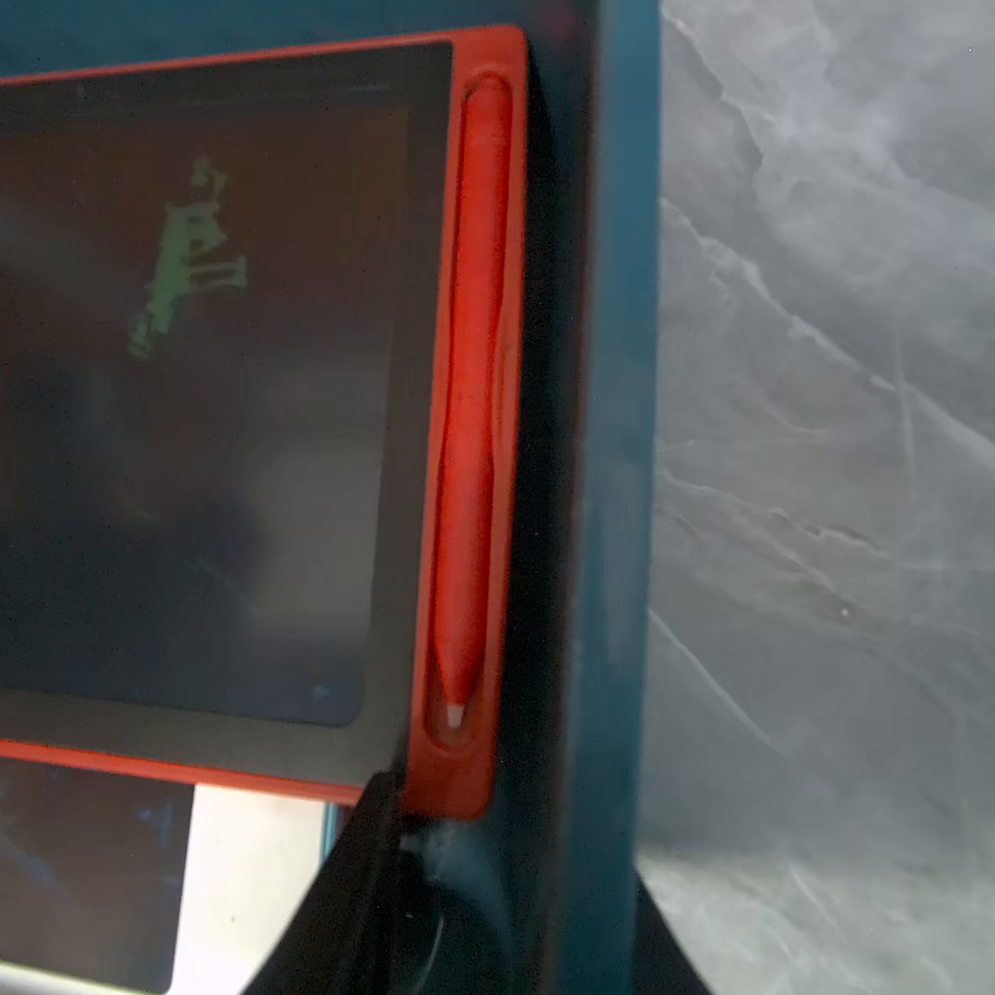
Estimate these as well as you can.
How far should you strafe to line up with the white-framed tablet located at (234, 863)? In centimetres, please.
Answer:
It's 4.5 cm left.
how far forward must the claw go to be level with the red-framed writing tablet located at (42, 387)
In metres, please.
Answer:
That'd be 0.054 m.
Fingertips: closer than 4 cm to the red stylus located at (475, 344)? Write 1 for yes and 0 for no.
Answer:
0
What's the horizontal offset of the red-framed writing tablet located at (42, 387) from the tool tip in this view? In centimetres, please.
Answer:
It's 9.6 cm left.
